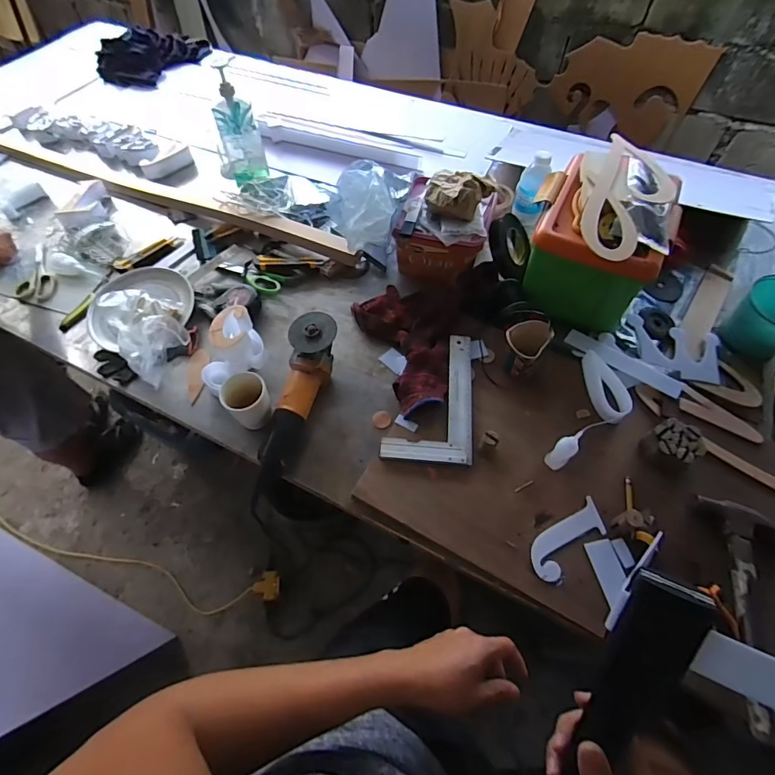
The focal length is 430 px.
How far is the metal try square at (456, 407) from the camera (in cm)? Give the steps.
Edges: (453, 335), (453, 465)
Real span ≈ 23.0 cm
Span in the image = 465 − 335 = 130 px
Distance = focal length × real span / span in the image = 430 × 23.0 / 130 = 76.1 cm
